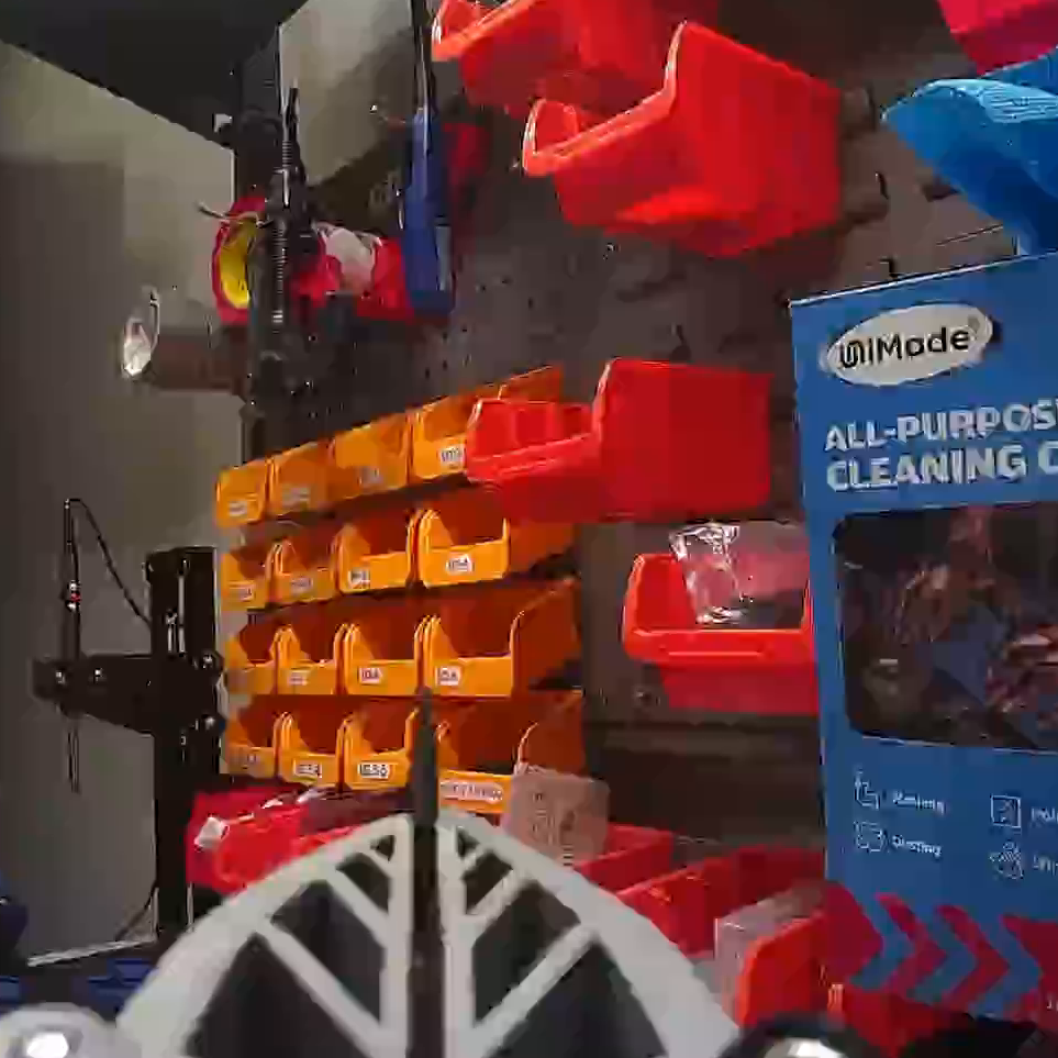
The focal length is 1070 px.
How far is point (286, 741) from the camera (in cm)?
90.4
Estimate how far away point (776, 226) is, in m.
0.58
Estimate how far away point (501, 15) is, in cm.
57.6
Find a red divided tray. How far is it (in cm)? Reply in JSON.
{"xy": [669, 444], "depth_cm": 55.2}
